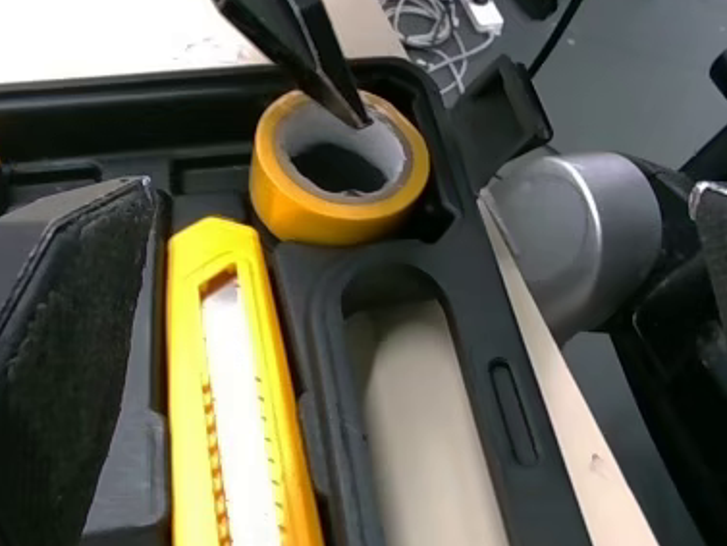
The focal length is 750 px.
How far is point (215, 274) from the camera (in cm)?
19.5
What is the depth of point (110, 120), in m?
0.218
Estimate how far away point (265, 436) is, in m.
0.170
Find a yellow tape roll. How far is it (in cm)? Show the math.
Location: (321, 205)
Edge pixels: (251, 166), (429, 171)
Size in the image = √((429 - 251)² + (171 - 166)²) = 178 px
Physical size ≈ 4.8 cm
Distance = focal length · physical size / size in the image = 750 · 4.8 / 178 = 20.2 cm
